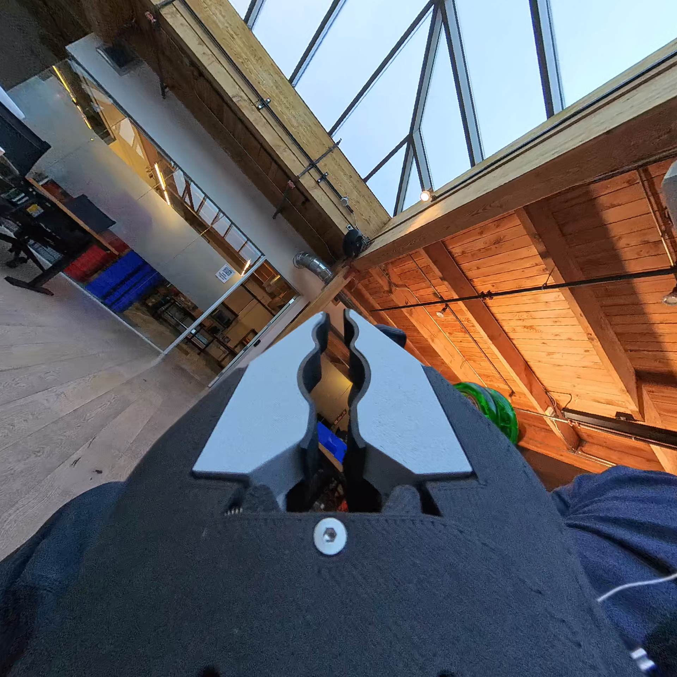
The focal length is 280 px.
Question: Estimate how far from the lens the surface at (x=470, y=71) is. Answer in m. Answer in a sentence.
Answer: Seen from the camera, the surface at (x=470, y=71) lies at a depth of 3.22 m.

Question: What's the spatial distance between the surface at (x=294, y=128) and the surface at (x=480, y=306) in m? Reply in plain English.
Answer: Straight-line distance, the surface at (x=294, y=128) to the surface at (x=480, y=306): 3.66 m.

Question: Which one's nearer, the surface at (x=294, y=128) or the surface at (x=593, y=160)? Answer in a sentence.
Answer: Comparing the surface at (x=294, y=128) and the surface at (x=593, y=160), the smaller distance from the camera belongs to the surface at (x=593, y=160).

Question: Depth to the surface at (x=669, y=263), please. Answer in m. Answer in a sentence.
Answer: Along the camera's viewing axis, the surface at (x=669, y=263) is 2.24 m out.

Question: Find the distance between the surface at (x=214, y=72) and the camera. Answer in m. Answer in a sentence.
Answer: The distance between the lens and the surface at (x=214, y=72) is 3.64 m.

